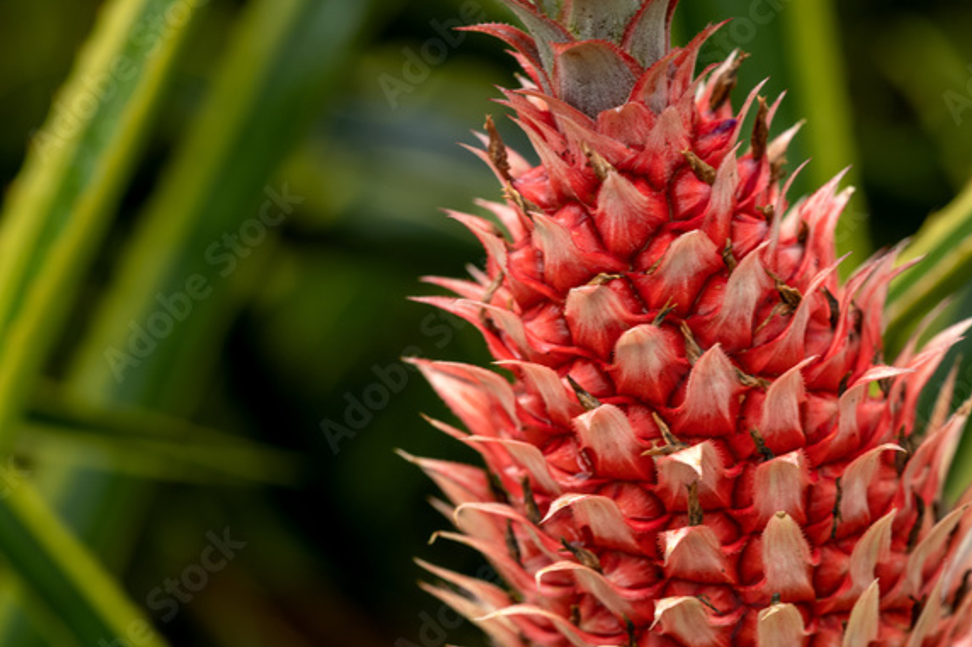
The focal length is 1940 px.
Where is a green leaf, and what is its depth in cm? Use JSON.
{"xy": [146, 444], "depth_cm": 41.5}
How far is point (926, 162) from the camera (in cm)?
55.7
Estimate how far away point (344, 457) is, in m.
0.607
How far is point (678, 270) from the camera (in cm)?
30.0
